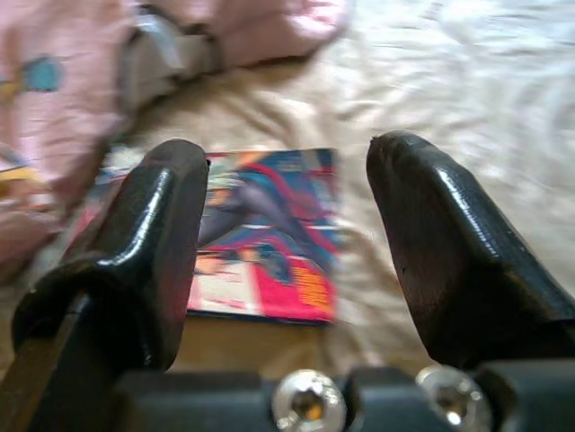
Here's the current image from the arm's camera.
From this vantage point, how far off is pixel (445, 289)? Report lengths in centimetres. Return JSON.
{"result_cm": 6.4}
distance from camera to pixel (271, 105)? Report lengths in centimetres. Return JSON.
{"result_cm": 38.4}
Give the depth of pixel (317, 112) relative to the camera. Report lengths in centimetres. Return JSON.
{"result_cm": 37.7}
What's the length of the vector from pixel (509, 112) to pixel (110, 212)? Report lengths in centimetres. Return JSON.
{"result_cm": 42.1}
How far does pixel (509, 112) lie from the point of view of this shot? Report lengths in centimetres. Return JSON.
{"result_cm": 37.0}
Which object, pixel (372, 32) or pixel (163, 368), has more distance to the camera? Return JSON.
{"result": "pixel (372, 32)"}
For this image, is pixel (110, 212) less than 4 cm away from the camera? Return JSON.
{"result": false}
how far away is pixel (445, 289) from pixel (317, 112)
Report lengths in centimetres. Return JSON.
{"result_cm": 33.4}
